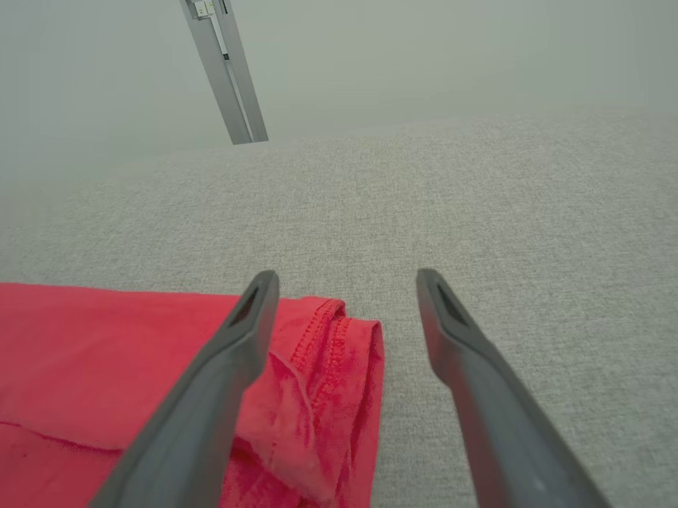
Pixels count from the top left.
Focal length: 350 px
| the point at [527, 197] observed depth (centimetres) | 24.2 |
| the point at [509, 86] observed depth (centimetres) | 62.1 |
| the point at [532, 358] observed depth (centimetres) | 15.9 |
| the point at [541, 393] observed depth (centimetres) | 14.8 |
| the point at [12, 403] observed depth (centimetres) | 15.1 |
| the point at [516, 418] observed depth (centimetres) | 6.3 |
